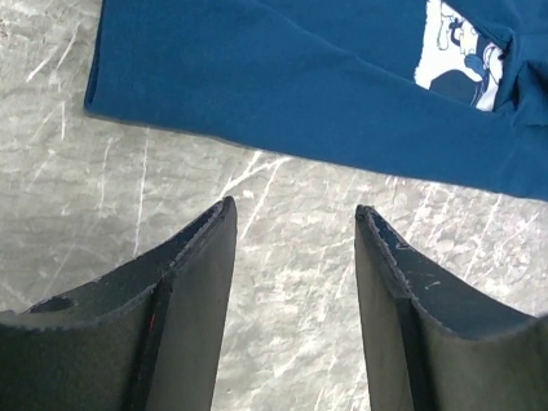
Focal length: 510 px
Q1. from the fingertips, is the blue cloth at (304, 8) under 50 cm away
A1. Yes

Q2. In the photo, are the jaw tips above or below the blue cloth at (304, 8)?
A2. Below

